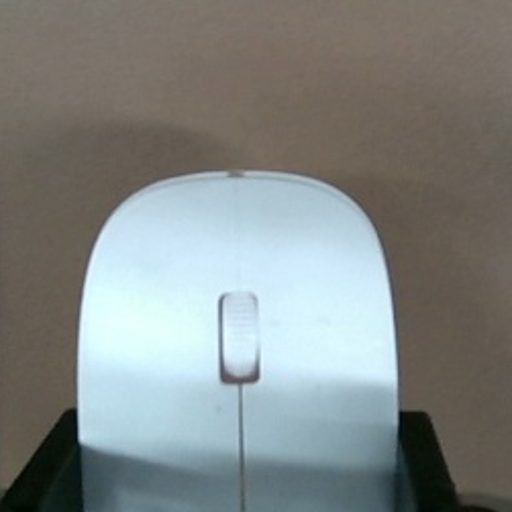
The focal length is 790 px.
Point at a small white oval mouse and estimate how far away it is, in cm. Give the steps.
Location: (239, 331)
Opposite edges: (80, 415), (396, 415)
Apparent size = 396 - 80 = 316 px
Real size ≈ 5.5 cm
Distance = focal length × real size / apparent size = 790 × 5.5 / 316 = 13.8 cm
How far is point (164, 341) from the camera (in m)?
0.14
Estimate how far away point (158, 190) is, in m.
0.14
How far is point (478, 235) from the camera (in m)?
0.20
